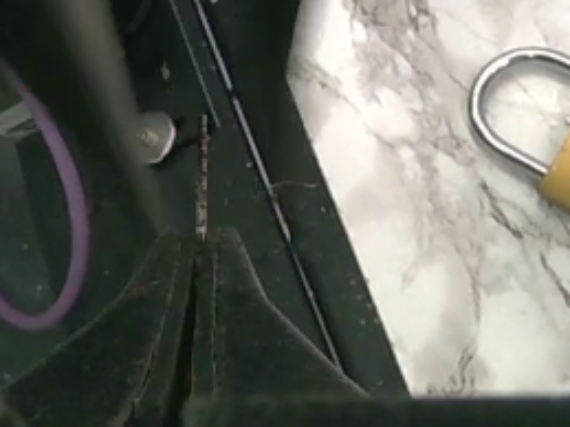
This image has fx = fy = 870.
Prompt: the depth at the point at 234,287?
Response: ~4.4 inches

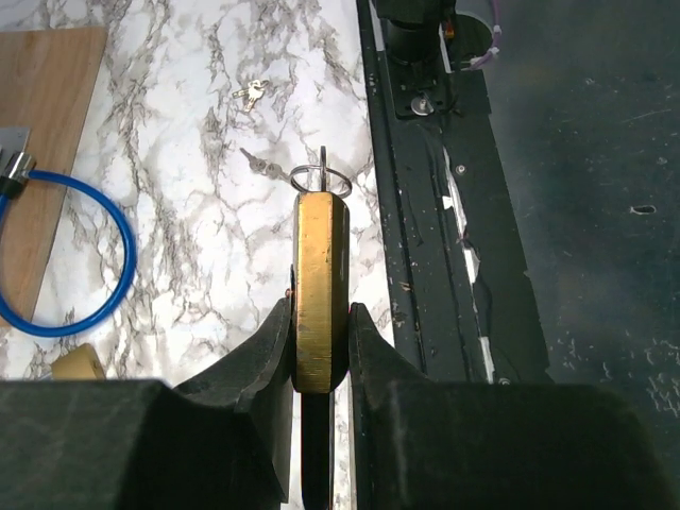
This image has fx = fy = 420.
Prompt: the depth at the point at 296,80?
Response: ~21.7 inches

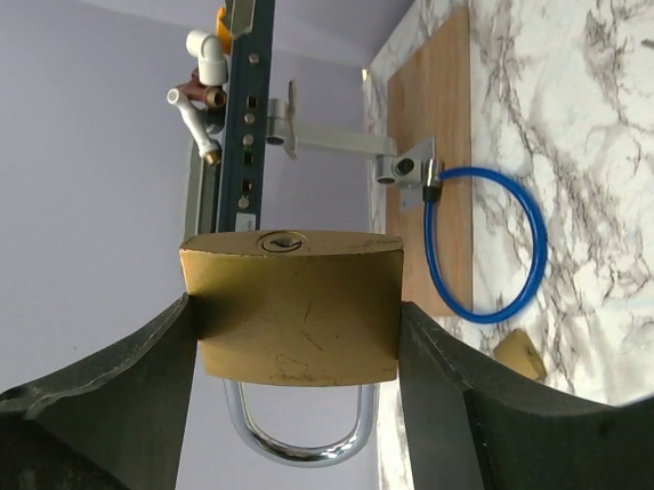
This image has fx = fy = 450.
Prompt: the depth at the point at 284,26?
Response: ~35.1 inches

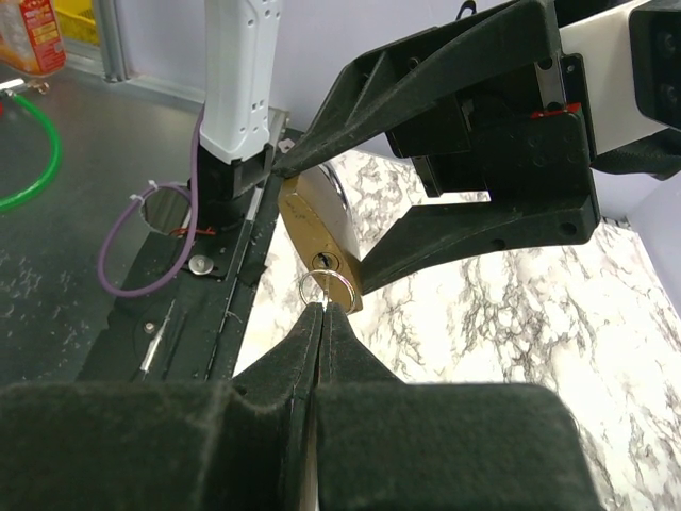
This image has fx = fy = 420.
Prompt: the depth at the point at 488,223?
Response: ~7.9 inches

